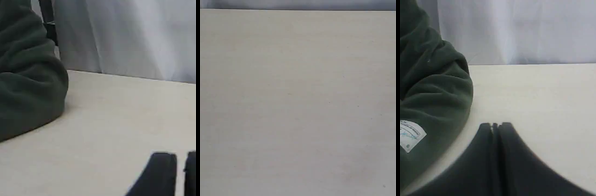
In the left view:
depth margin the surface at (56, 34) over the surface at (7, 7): 34 centimeters
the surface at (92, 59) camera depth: 102 centimeters
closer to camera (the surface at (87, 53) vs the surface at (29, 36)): the surface at (29, 36)
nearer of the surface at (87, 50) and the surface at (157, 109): the surface at (157, 109)
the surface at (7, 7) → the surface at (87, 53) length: 31 centimeters
